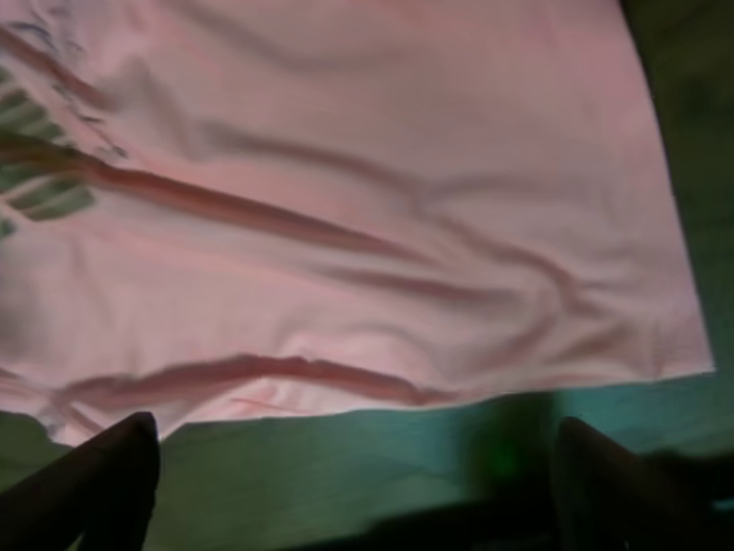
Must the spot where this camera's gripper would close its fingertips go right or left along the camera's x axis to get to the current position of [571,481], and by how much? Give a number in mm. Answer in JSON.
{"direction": "right", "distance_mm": 38}

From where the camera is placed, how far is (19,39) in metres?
0.22

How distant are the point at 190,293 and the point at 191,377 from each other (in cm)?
5.8

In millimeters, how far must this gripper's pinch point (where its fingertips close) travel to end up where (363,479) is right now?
240

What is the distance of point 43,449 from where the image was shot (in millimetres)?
351

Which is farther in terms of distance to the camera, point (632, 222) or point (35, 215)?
point (35, 215)

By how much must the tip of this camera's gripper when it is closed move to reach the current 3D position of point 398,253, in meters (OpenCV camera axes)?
(0.018, -0.045, 0.147)

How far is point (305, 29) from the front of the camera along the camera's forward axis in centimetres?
20.5

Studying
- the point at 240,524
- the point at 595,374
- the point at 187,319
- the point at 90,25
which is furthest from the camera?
the point at 240,524

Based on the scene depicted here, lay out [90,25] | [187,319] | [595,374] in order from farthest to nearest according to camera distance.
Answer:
[187,319]
[595,374]
[90,25]

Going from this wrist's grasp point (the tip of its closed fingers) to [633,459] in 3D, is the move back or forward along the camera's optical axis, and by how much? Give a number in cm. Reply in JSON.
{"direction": "back", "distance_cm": 1.9}

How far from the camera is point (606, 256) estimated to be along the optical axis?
0.23m

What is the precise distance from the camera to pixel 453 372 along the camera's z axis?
0.27 meters

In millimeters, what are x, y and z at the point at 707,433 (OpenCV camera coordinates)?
(178, 83, 263)

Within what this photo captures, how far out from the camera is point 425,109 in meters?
0.21

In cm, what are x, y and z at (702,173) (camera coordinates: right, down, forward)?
(14.0, -4.2, 20.9)

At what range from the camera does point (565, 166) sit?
0.21 metres

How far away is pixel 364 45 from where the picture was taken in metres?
0.20

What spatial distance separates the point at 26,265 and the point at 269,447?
181 millimetres

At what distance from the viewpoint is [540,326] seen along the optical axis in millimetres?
247

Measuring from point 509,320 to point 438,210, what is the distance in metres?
0.07

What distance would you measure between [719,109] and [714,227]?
5.0 cm

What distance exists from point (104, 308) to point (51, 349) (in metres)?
0.06

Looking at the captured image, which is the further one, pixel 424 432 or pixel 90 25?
pixel 424 432

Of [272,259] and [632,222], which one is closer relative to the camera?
[632,222]

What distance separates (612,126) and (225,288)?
199 millimetres

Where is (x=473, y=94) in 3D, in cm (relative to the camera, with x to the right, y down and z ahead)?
(4.4, -7.5, 20.7)
